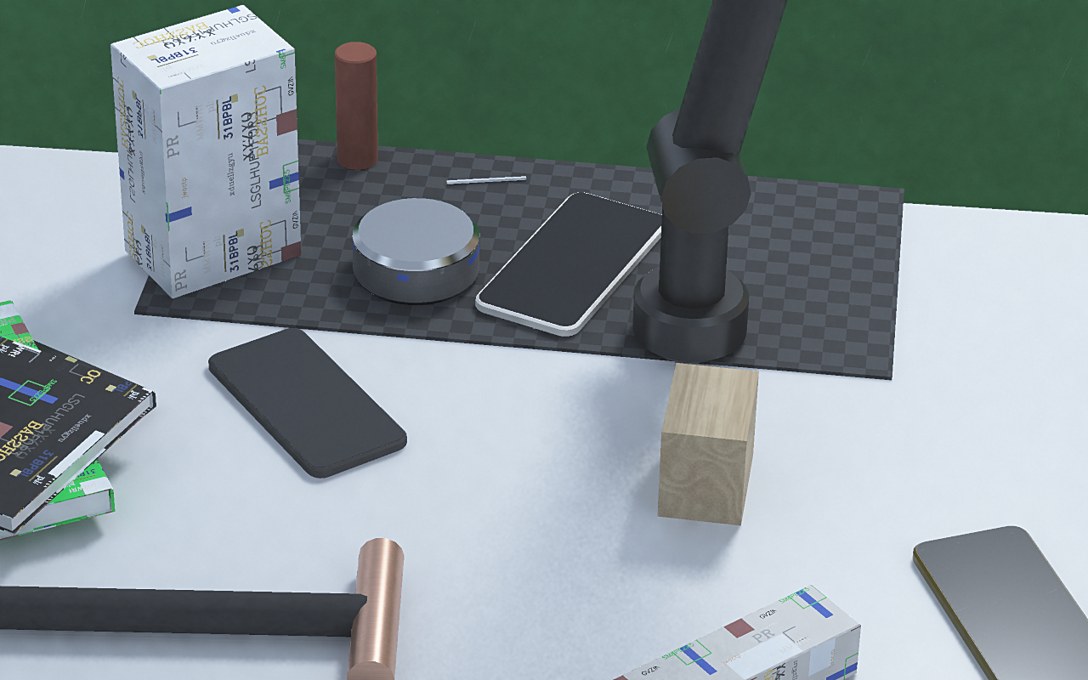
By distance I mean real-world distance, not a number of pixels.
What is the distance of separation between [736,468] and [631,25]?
0.745 metres

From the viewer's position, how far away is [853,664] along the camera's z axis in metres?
1.827

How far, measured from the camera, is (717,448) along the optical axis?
191.2 cm

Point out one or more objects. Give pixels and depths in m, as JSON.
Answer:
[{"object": "phone", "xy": [307, 403], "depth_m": 2.024}]

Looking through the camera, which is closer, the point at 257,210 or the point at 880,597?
the point at 880,597

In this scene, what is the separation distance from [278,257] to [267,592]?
373 millimetres

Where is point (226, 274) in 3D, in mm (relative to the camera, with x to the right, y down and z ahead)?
(-212, -43, 2141)

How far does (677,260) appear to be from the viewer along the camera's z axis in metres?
2.047

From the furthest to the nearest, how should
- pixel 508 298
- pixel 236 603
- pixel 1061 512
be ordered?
pixel 508 298 > pixel 1061 512 > pixel 236 603

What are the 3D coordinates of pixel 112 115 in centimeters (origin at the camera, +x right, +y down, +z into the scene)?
(-36.1, -18.8, 268.0)

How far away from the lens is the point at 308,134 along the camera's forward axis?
2674 mm

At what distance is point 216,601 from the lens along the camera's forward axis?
183.8 cm

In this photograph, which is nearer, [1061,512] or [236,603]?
[236,603]

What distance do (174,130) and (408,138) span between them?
625mm

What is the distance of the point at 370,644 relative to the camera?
1807 mm

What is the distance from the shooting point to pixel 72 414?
1953 millimetres

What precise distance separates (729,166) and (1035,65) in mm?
651

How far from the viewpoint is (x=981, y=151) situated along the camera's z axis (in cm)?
262.3
